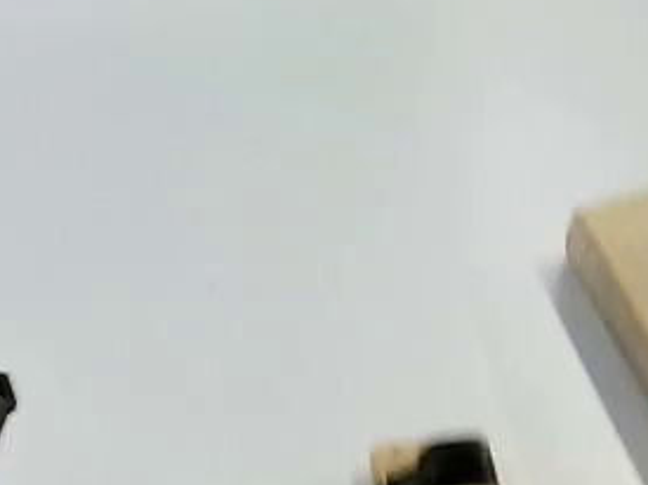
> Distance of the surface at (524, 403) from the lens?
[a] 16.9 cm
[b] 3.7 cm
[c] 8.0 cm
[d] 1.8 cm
a
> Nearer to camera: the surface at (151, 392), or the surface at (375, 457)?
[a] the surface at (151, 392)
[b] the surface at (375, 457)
b
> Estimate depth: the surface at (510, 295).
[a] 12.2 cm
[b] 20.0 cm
b
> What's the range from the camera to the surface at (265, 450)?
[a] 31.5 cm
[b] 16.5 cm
b
